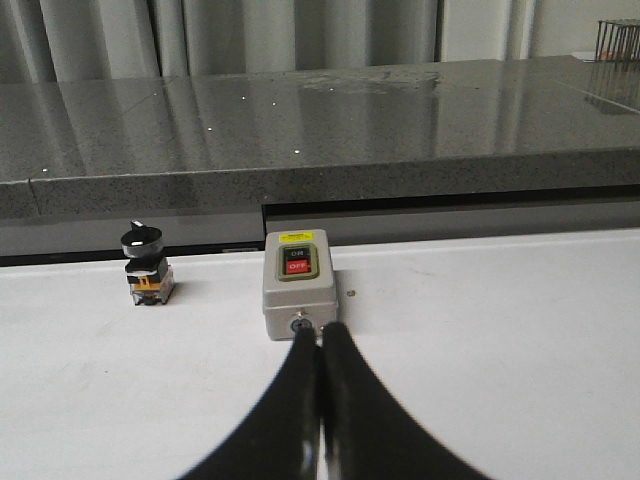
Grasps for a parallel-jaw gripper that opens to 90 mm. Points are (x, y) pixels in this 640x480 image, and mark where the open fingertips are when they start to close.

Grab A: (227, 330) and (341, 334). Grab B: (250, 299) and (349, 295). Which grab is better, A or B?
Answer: B

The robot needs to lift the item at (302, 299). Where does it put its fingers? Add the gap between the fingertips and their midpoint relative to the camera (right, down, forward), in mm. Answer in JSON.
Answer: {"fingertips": [[254, 288], [344, 281]], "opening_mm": 79, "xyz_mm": [-15, 49, 430]}

